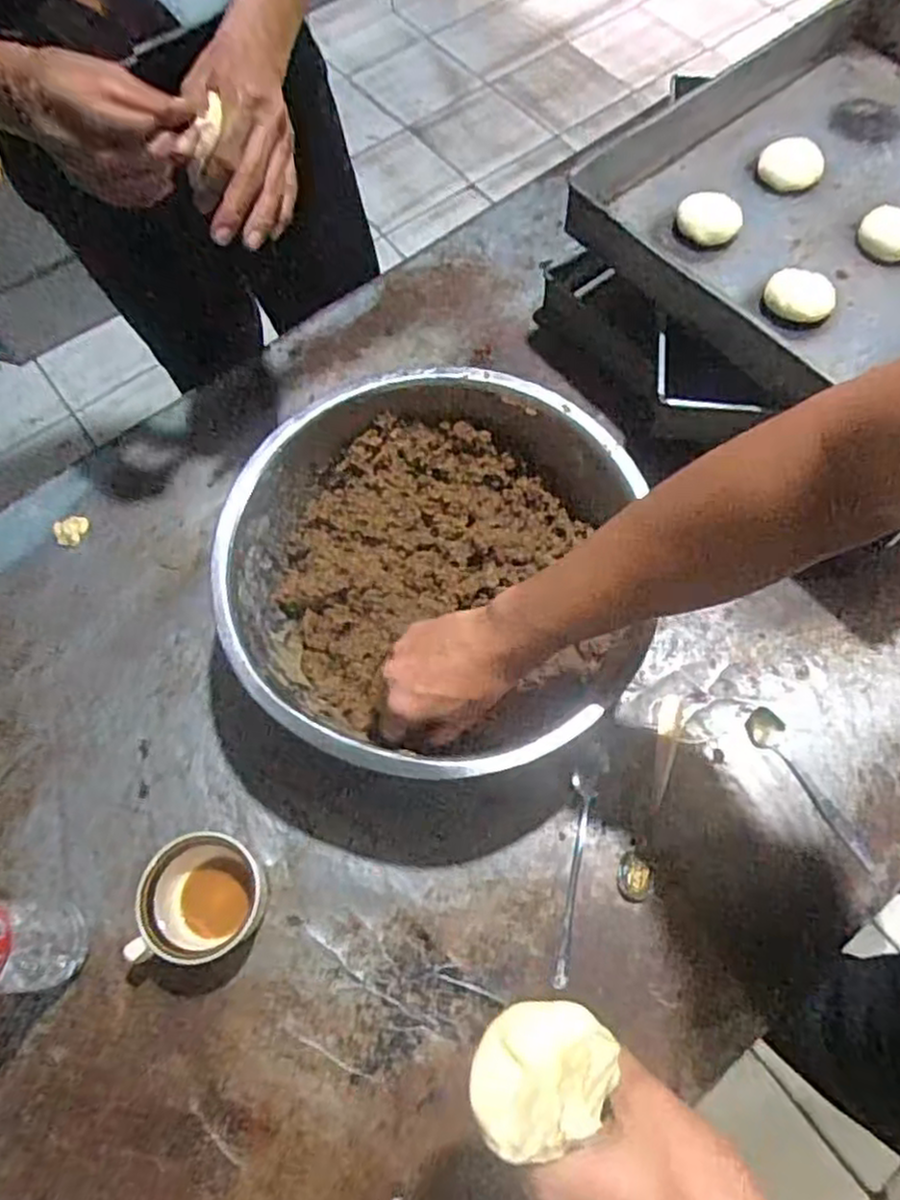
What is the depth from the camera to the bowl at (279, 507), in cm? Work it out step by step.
Edges: (216, 624), (654, 624)
Physical size across the line of sight ~ 37.6 cm
Apparent size = 654 - 216 = 438 px
Focal length ~ 740 px
Depth = focal length * physical size / apparent size = 740 * 37.6 / 438 = 63.5 cm
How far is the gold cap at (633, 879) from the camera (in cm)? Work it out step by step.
Edges: (634, 849), (634, 904)
Physical size across the line of sight ~ 4.5 cm
Apparent size = 904 - 849 = 55 px
Depth = focal length * physical size / apparent size = 740 * 4.5 / 55 = 60.5 cm
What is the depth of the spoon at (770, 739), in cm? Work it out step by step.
Edges: (744, 722), (875, 870)
Physical size across the line of sight ~ 16.5 cm
Apparent size = sqrt((875 - 744)**2 + (870 - 722)**2) = 198 px
Depth = focal length * physical size / apparent size = 740 * 16.5 / 198 = 61.7 cm
